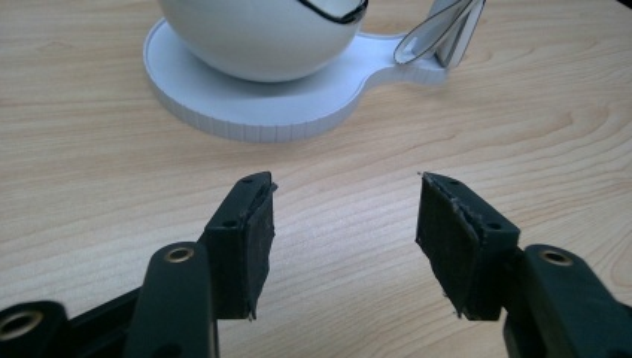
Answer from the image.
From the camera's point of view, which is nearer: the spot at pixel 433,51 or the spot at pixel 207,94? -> spot at pixel 207,94
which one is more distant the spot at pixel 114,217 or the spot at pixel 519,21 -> spot at pixel 519,21
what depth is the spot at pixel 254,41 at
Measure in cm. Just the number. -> 17.3
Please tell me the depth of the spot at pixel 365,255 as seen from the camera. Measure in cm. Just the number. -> 17.8
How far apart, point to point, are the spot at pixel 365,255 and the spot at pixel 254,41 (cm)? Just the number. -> 13.2
